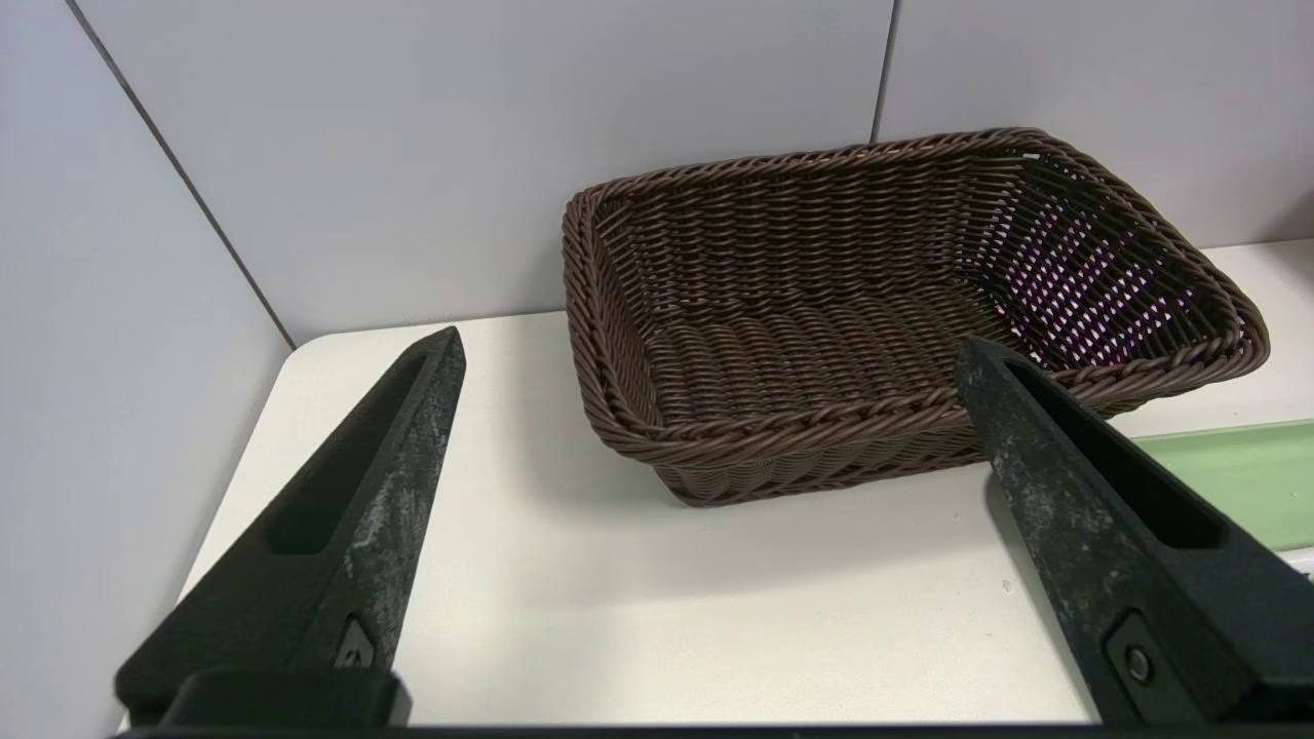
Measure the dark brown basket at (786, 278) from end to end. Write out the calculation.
Actual span ~ 29.5 cm
Opposite edges: (574, 354), (1208, 262)
Apparent span = sqrt((1208 - 574)**2 + (354 - 262)**2) = 641 px
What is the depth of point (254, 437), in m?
0.41
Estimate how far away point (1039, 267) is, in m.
0.39
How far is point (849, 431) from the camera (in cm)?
25.3
